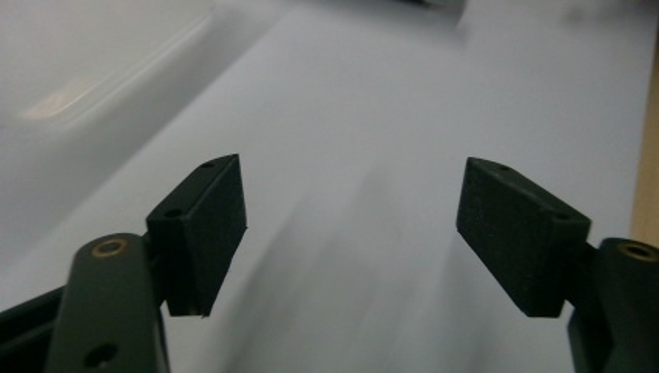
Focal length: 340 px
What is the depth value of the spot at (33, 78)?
16.6 centimeters
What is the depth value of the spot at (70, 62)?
17.3 centimeters
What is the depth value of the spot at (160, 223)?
7.0 centimeters
